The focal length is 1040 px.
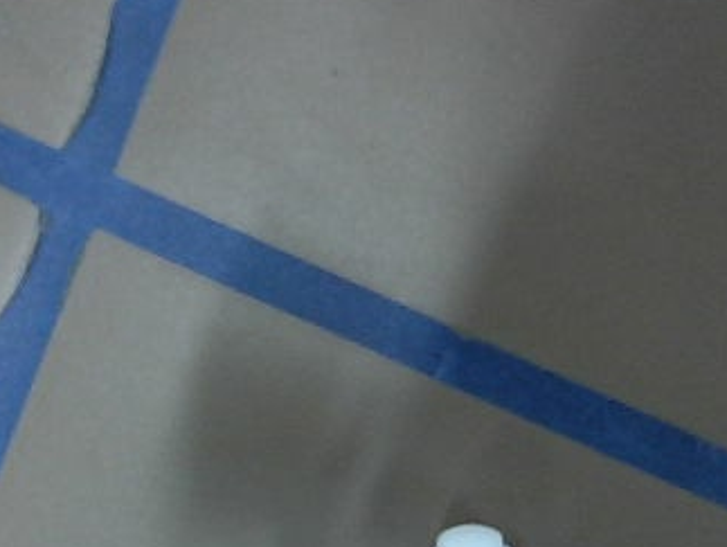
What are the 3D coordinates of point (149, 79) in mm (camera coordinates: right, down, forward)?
(-36, -32, 180)

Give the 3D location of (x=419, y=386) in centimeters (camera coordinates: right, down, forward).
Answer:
(1.0, 2.0, 18.5)

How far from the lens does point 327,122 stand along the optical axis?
0.18 meters

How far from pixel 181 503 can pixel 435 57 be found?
92 mm

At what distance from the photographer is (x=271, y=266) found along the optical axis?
0.602ft

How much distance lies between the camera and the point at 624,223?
0.18 m

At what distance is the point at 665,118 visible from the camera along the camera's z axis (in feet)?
0.57

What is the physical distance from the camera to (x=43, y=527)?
7.63 inches

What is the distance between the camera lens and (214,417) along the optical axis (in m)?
0.19

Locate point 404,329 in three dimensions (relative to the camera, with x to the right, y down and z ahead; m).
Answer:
(0.007, 0.010, 0.184)

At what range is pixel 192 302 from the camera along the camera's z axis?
18.6 cm

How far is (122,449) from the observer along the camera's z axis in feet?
0.62

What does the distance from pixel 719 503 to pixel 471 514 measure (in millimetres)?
45

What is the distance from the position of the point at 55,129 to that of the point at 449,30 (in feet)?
0.23

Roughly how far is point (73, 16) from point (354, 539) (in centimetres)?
10.4

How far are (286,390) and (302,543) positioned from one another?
29 millimetres

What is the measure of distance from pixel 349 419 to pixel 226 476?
1.00 inches

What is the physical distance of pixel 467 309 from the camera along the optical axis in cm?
18.2
